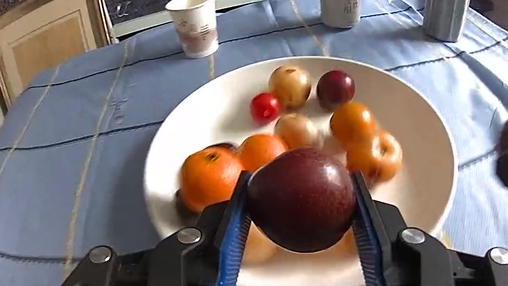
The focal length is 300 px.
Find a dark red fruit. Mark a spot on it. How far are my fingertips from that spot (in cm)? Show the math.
Where the fingertips would meet: pixel (299, 184), depth ≈ 13.1 cm
Dark red fruit: pixel (301, 199), depth ≈ 9.4 cm
Forward = object depth − fingertip depth = 9.4 − 13.1 = -3.7 cm
Right of the fingertips ≈ 0.1 cm
Down from the fingertips ≈ -0.4 cm
Distance = √(forward² + right² + down²) = √((-3.7)² + 0.1² + (-0.4)²) = 3.7 cm
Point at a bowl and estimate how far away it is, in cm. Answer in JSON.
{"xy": [420, 125], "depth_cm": 25.8}
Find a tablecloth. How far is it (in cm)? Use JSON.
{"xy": [59, 174], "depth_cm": 25.4}
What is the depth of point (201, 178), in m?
0.172
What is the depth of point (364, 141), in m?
0.222
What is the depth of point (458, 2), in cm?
39.1
